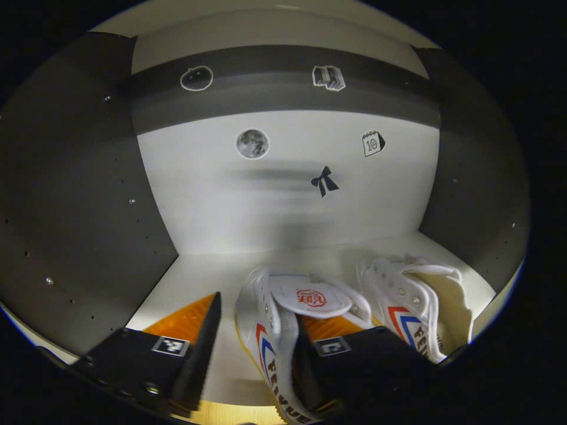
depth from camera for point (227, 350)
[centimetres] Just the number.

12.5

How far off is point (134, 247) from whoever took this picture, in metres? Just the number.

0.177

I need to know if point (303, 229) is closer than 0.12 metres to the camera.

no

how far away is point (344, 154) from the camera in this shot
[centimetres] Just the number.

23.4

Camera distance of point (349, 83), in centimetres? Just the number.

17.9

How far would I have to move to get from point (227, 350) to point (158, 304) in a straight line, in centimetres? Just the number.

11.8

